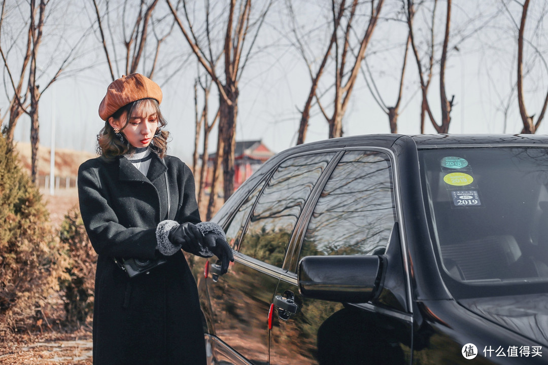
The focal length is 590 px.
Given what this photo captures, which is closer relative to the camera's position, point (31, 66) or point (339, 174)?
point (339, 174)

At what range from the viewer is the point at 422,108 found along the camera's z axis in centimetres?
970

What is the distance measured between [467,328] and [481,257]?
403mm

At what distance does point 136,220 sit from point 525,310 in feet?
5.29

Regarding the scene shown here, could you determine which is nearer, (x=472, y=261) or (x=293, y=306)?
(x=472, y=261)

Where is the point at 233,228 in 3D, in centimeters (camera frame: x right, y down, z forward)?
(-23, 26, 332)

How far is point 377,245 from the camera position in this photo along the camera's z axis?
207cm

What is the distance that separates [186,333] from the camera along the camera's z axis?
2592 mm

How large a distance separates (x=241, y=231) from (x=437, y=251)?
153cm

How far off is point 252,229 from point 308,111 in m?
5.90

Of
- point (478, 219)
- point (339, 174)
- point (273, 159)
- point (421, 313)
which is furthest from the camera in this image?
point (273, 159)

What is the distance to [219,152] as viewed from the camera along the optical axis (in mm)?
11148

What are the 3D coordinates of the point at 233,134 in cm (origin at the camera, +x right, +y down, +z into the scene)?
(-54, -64, 771)

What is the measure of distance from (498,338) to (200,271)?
7.01ft

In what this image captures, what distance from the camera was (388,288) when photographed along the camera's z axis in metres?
1.84

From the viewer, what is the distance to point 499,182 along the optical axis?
2139mm

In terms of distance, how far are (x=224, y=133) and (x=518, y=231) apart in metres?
6.12

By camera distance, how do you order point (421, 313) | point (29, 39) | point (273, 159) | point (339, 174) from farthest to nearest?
1. point (29, 39)
2. point (273, 159)
3. point (339, 174)
4. point (421, 313)

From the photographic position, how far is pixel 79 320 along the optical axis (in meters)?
5.97

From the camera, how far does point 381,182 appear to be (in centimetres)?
222

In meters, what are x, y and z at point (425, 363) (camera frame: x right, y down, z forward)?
(0.42, 0.50, 1.62)

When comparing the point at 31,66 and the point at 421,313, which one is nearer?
the point at 421,313

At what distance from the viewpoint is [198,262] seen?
3.49 m
